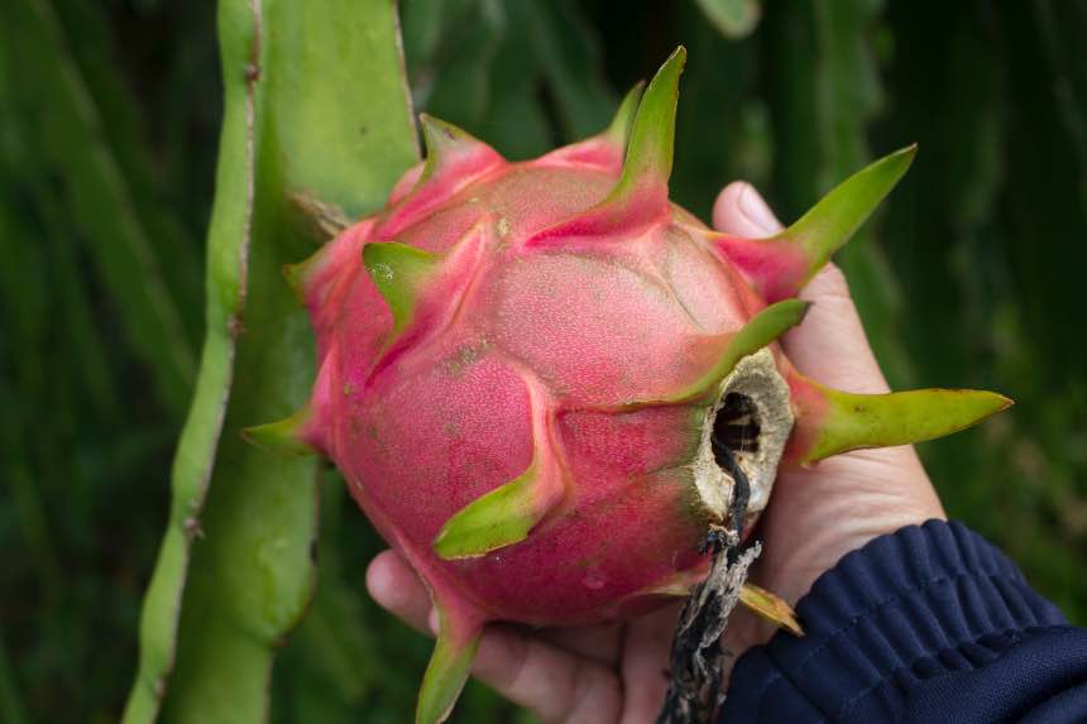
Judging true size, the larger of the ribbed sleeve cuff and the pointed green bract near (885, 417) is the ribbed sleeve cuff.
